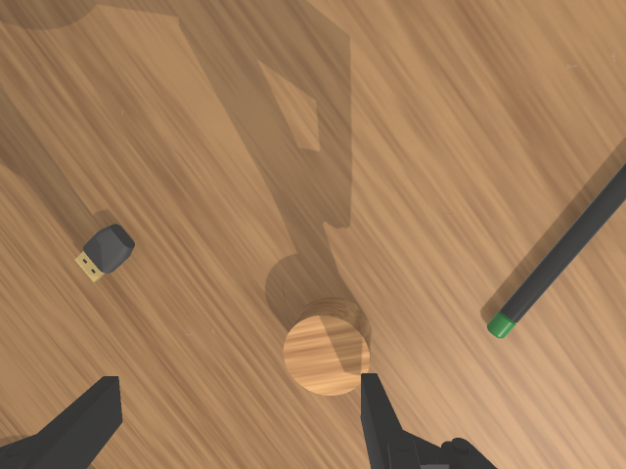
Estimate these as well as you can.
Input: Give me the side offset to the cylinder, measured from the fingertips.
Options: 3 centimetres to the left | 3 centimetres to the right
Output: 3 centimetres to the right
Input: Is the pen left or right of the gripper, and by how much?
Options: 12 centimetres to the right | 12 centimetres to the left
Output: 12 centimetres to the right
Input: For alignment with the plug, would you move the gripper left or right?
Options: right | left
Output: left
